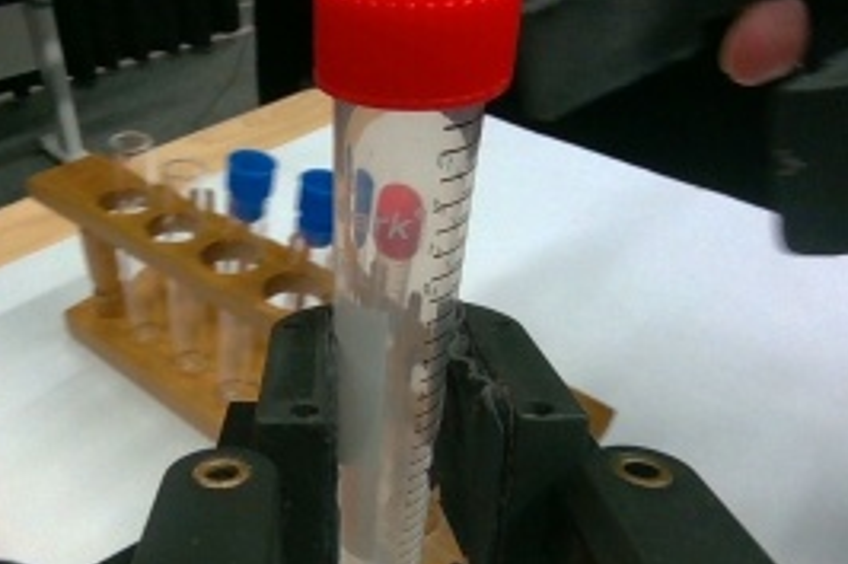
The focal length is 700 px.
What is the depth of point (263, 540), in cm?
6.2
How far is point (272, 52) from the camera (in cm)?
146.8
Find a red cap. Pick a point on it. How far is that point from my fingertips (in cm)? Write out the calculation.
Where the fingertips would meet: pixel (384, 387), depth ≈ 11.4 cm
Red cap: pixel (416, 14), depth ≈ 5.8 cm
Forward = object depth − fingertip depth = 5.8 − 11.4 = -5.6 cm
Right of the fingertips ≈ -0.2 cm
Down from the fingertips ≈ -3.5 cm
Straight-line distance = √(forward² + right² + down²) = √((-5.6)² + (-0.2)² + (-3.5)²) = 6.6 cm
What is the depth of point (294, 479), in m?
0.077
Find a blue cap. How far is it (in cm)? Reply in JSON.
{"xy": [253, 164], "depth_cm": 22.3}
